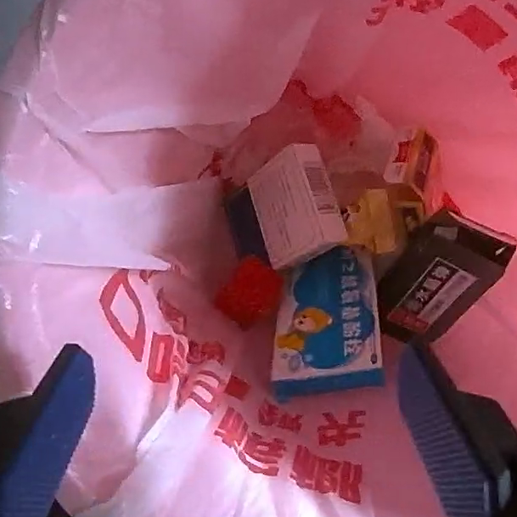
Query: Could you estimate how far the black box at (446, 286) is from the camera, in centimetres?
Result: The camera is 28.7 cm from the black box at (446, 286).
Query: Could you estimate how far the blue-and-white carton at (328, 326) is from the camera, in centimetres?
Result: The camera is 29.0 cm from the blue-and-white carton at (328, 326).
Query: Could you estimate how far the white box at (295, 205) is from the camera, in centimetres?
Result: The camera is 30.9 cm from the white box at (295, 205).
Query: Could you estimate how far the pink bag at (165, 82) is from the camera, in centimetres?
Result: The camera is 19.2 cm from the pink bag at (165, 82).
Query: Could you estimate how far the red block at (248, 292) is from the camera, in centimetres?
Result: The camera is 30.9 cm from the red block at (248, 292).
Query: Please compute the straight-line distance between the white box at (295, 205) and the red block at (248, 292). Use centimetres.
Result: Roughly 5.8 cm in a straight line.
